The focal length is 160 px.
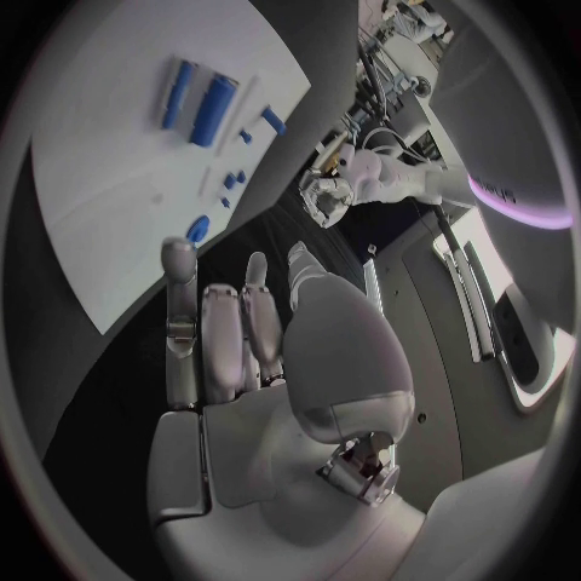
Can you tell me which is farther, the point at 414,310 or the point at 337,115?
the point at 414,310

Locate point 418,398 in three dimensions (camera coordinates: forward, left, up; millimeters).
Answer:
(1134, -1260, -836)

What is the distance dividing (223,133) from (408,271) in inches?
101.60

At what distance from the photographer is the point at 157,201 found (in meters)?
0.156

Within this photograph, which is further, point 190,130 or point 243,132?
point 243,132

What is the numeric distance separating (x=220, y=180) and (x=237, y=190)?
0.325ft

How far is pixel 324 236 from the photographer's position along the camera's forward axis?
1.889 metres

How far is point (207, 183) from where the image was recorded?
9.00 inches

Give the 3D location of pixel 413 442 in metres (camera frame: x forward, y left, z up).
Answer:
(0.923, -1.097, -1.061)

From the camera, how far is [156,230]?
0.619 ft

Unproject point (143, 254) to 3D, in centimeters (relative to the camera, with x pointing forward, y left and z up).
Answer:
(18.9, 22.2, 4.4)

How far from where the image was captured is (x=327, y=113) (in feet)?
1.333

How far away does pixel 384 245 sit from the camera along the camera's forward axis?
8.125ft

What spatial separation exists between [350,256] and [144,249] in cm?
243.7

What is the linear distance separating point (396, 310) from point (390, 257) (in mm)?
859

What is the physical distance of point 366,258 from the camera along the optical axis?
8.639 feet

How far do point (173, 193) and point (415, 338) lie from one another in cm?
214.6

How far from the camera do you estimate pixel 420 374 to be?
1.245 metres

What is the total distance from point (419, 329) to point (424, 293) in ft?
1.385

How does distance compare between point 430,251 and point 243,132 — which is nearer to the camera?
point 243,132

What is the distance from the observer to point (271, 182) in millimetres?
552

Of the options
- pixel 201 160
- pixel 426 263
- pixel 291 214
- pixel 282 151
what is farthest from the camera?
pixel 426 263

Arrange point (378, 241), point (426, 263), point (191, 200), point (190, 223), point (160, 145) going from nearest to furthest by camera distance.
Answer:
point (160, 145), point (191, 200), point (190, 223), point (426, 263), point (378, 241)
